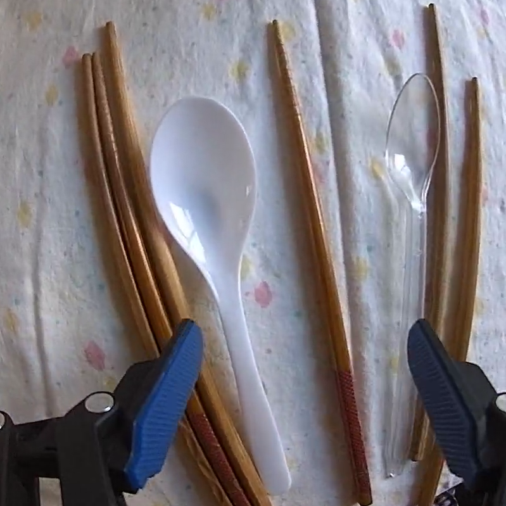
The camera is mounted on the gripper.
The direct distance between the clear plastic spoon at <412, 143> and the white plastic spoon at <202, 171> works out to 9 cm.
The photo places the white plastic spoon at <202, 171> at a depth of 14 cm.
